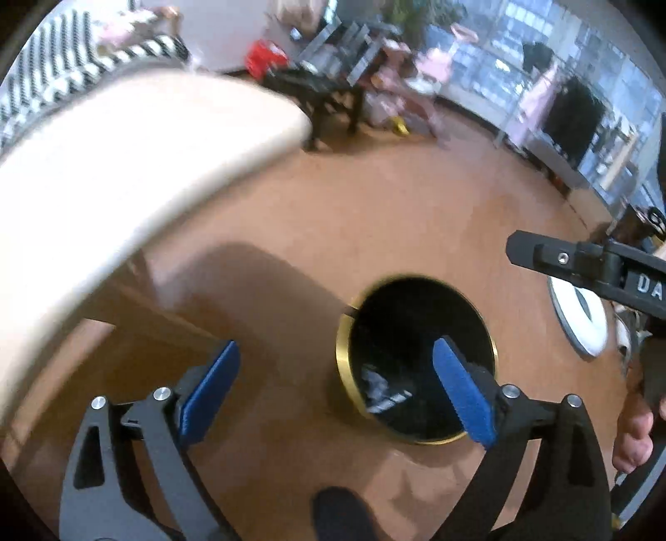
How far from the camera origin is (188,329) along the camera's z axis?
31.8 centimetres

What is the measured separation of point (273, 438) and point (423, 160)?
4.374ft

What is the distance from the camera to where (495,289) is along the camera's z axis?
0.774 metres

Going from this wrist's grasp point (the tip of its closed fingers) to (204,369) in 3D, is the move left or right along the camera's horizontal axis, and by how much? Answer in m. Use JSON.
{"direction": "left", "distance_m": 0.048}

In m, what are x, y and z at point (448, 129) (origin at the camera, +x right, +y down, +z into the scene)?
(0.954, -1.165, 1.741)

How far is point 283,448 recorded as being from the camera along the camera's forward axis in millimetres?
404

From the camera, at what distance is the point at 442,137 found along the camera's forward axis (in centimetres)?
153.9

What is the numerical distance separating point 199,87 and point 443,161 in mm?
1349

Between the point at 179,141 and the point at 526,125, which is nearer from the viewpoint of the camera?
the point at 179,141

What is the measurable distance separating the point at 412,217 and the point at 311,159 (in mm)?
456

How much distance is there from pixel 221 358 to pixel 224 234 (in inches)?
25.17

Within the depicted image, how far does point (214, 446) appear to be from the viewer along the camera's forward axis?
37.1cm

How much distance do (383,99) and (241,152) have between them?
136.3 centimetres

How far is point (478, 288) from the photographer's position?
0.755m

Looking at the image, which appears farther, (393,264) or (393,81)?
(393,81)

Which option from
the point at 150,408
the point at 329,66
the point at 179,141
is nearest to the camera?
the point at 150,408

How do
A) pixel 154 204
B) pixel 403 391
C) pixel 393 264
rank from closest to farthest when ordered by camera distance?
1. pixel 154 204
2. pixel 403 391
3. pixel 393 264

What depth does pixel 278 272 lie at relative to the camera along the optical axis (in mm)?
628

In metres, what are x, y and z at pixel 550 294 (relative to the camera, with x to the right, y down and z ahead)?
(0.980, 0.114, 0.846)

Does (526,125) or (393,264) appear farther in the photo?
(526,125)

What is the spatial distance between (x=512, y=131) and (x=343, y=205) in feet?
7.346

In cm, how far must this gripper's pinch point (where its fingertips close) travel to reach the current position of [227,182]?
10.8

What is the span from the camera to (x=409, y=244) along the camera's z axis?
2.590 feet

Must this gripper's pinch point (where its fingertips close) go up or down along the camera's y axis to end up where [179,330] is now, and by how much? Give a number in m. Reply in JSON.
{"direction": "down", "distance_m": 0.049}

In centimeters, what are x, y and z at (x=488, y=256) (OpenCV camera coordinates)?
(60.0, -4.8, 86.6)

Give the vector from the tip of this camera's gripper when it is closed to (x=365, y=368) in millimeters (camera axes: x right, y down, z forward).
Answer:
(63, 164, 356)

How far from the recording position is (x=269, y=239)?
0.679 meters
